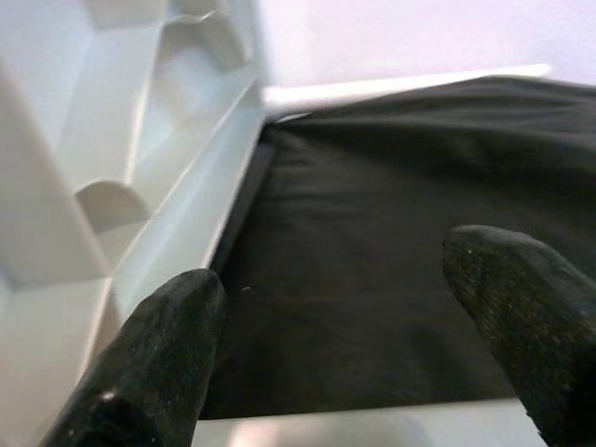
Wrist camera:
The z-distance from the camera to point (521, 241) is 79 millimeters.
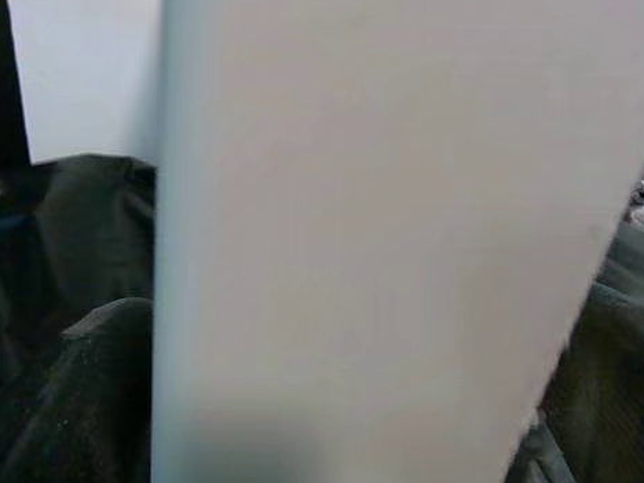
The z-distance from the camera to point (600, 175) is 63 millimeters.
